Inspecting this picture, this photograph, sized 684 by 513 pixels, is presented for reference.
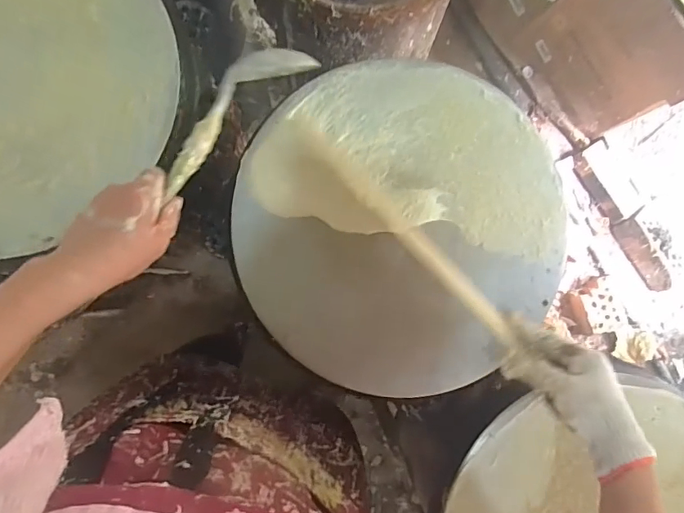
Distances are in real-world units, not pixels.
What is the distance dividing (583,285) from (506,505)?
40.31 inches

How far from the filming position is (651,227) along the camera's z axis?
1.408 metres

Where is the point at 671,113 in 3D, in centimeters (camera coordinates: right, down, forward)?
(115.7, -50.4, 162.7)

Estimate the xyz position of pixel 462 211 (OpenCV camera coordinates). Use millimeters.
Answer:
(142, -53, 564)

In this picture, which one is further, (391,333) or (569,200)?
(569,200)

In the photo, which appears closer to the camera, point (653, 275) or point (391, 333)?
point (391, 333)

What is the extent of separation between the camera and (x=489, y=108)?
0.577 m

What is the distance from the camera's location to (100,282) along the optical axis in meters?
0.406

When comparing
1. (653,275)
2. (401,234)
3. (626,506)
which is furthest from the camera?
(653,275)

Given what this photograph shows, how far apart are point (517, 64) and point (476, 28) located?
169 millimetres

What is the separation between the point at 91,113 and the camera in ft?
1.822

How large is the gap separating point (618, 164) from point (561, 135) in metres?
0.194

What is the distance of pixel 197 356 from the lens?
0.833 metres

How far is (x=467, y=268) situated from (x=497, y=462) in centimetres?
22.9

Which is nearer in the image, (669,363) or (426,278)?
(426,278)

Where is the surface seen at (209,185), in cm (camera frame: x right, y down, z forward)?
(-19.6, -10.6, 74.8)

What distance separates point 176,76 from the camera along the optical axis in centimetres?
56.5

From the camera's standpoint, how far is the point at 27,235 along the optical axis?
0.551 m

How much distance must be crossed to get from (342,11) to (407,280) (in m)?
0.405

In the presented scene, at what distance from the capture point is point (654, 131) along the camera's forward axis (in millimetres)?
1625

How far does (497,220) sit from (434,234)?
0.081 metres

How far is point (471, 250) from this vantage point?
1.852ft

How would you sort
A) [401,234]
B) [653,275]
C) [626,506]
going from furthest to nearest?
[653,275], [401,234], [626,506]
